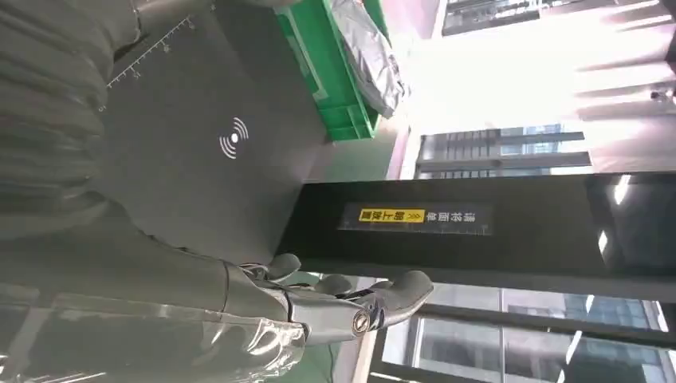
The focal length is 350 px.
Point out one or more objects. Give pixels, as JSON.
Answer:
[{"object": "parcel", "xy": [370, 55]}, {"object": "plate", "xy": [207, 159]}, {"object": "crate", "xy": [335, 88]}]

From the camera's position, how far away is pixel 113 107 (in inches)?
10.05

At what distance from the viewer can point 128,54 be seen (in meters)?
0.262

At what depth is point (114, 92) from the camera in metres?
0.255
